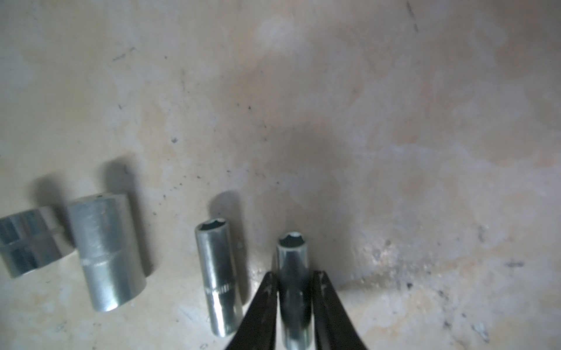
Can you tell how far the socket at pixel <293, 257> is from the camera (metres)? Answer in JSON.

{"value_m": 0.082}

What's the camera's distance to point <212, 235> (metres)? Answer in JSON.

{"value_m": 0.084}

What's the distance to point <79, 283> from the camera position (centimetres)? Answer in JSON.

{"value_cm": 10.8}

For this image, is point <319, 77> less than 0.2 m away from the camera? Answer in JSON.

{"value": true}

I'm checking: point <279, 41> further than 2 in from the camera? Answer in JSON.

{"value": true}

